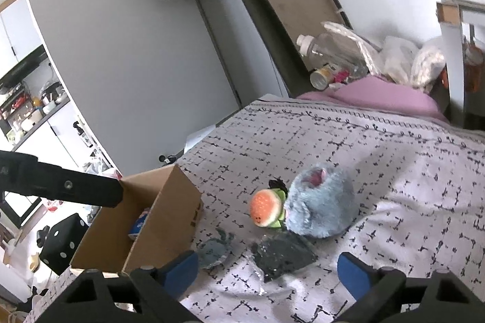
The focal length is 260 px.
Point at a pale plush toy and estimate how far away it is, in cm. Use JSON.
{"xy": [320, 206], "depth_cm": 28.6}
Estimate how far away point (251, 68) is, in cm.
139.6
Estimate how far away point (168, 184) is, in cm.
35.7
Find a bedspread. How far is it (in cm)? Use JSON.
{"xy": [444, 196], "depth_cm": 28.5}
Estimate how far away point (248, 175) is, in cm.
46.8
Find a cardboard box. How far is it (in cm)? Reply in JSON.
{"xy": [173, 199], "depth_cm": 36.2}
